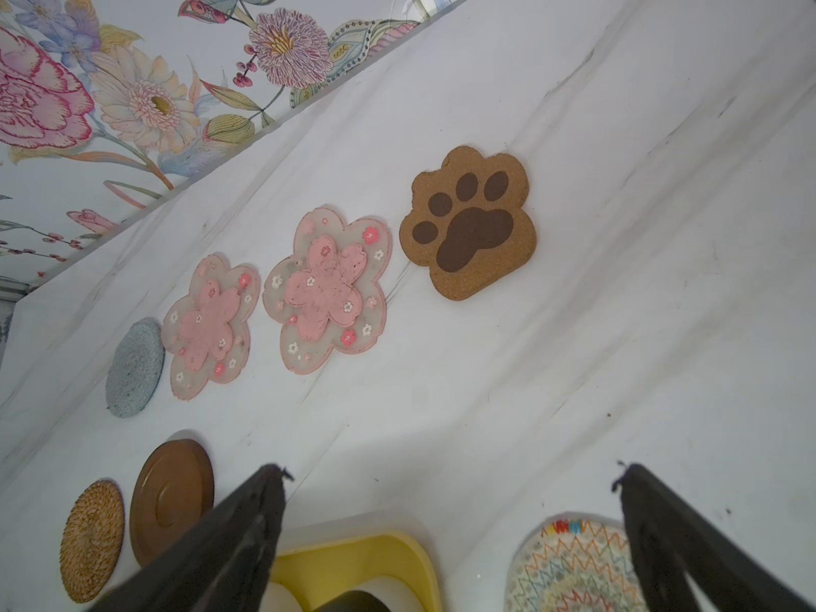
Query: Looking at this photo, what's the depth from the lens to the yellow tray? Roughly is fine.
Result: I'd estimate 0.26 metres.
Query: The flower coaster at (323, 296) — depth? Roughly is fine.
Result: Looks like 0.33 metres.
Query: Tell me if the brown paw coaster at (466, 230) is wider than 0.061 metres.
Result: Yes
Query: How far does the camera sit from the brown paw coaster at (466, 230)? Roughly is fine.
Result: About 0.28 metres from the camera.
